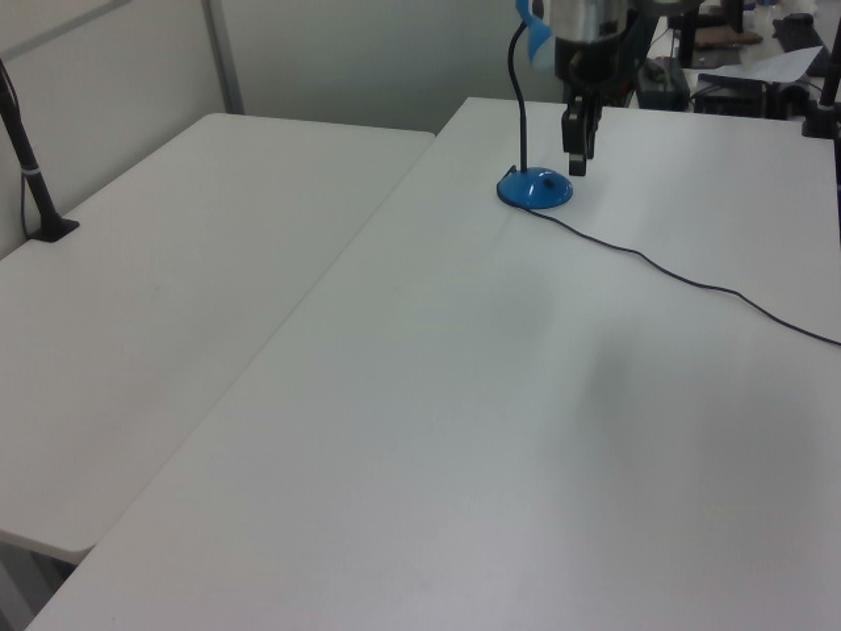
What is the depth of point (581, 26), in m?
0.902
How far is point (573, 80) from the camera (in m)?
0.951
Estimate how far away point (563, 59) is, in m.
0.946
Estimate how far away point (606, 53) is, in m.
0.930
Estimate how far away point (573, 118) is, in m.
0.950
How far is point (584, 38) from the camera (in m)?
0.910
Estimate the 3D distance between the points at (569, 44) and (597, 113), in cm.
10.7
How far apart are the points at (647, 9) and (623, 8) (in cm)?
10.3
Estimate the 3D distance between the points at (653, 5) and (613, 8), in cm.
10.4
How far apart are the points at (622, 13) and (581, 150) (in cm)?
16.2
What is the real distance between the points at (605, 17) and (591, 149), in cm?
20.2
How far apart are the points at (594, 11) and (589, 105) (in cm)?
12.1
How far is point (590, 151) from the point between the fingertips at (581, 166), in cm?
2.5
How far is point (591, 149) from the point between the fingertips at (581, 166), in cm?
2.8
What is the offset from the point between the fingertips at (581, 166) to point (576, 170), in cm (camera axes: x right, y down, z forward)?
-1.3, 1.1, -3.0
